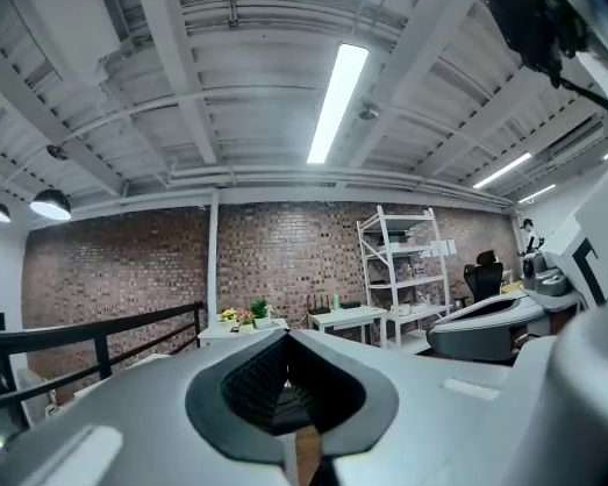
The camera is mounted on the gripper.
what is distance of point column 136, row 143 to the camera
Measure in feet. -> 4.8 feet.
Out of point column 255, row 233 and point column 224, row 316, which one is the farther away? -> Point column 255, row 233.
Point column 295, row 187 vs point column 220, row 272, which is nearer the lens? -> Point column 220, row 272.
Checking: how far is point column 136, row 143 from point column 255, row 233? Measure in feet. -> 6.6 feet.
